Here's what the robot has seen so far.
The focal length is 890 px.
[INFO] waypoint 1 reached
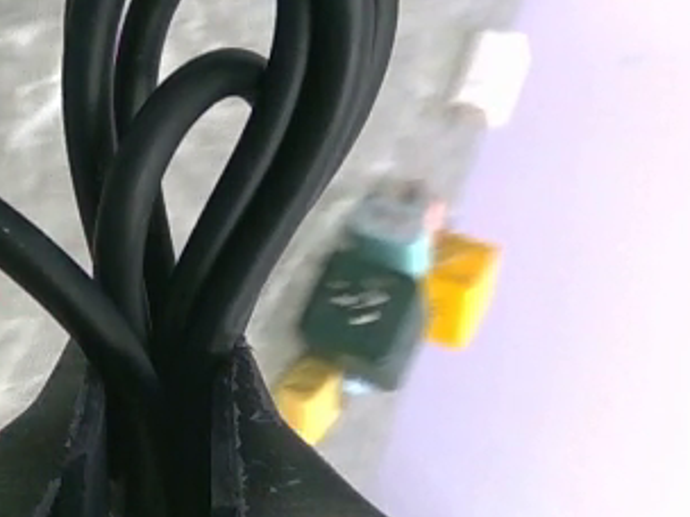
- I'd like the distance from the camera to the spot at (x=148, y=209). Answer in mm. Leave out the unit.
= 116
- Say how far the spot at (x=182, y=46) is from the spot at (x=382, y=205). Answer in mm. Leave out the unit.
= 255
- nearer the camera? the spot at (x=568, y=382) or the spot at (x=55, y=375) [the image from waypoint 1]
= spot at (x=55, y=375)
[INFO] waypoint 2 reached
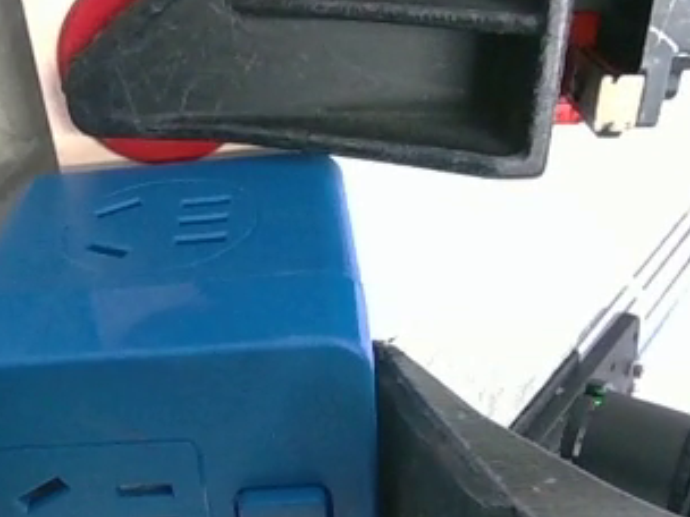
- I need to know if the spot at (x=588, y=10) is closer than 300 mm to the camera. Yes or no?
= Yes.
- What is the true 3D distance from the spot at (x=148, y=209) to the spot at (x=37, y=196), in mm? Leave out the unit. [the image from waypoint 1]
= 151
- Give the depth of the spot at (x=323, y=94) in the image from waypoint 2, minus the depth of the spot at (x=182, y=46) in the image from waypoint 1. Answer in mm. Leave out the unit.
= -152
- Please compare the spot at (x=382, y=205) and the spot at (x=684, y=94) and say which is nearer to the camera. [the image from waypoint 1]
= spot at (x=382, y=205)
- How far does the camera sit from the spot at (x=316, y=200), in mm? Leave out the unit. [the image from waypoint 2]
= 142
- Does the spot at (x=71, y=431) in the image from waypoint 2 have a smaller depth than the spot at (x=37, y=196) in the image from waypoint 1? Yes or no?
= Yes.
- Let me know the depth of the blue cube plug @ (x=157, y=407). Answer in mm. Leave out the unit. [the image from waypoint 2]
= 111
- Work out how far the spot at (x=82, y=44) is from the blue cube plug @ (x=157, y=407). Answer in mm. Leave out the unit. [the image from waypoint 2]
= 72
